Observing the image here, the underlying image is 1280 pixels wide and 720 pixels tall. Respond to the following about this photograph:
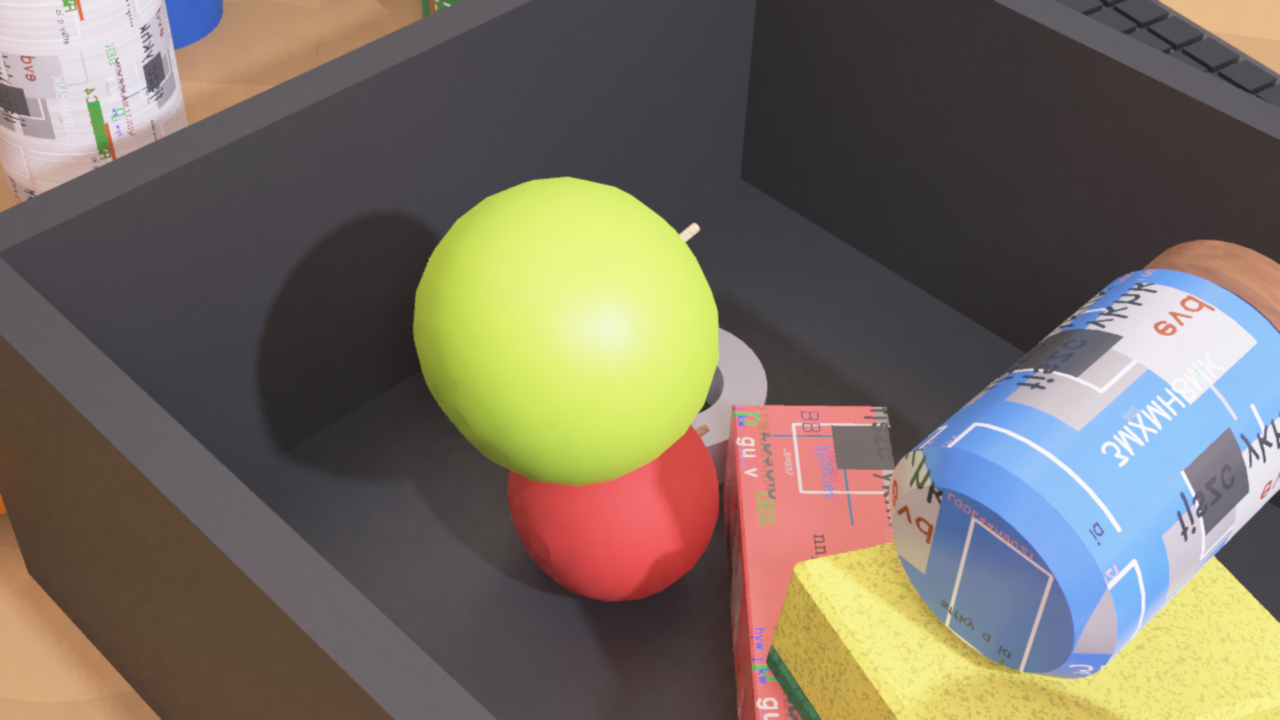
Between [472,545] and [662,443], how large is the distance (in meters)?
0.108

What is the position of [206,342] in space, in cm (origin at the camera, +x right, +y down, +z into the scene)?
(-12.0, -0.5, 45.9)

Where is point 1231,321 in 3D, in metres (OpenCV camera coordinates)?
(0.129, -0.008, 0.359)

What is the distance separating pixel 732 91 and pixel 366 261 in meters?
0.161

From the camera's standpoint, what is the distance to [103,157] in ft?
1.867

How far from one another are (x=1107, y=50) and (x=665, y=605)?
20.3cm

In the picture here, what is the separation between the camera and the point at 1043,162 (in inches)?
19.95

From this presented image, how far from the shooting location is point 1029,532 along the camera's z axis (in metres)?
0.330

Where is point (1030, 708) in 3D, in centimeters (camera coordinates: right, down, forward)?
(8.5, 7.6, 36.1)

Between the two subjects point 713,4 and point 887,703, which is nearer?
point 887,703

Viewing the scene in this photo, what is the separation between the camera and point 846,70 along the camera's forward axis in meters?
0.549

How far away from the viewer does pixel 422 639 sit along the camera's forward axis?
45.9 cm

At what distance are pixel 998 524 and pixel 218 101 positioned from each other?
0.416m

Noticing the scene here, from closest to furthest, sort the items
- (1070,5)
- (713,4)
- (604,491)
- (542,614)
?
1. (604,491)
2. (542,614)
3. (713,4)
4. (1070,5)

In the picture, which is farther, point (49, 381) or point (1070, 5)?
point (1070, 5)

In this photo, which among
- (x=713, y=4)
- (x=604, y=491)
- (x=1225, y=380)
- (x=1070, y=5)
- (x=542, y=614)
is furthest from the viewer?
(x=1070, y=5)

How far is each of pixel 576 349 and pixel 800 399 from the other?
0.570ft

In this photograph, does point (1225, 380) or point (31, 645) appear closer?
point (1225, 380)

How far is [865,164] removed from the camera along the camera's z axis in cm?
56.4

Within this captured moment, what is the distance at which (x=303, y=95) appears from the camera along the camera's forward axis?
0.444 meters

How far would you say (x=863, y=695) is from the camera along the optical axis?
1.201 feet

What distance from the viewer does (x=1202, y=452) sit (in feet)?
1.128

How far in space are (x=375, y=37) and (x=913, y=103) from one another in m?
0.253
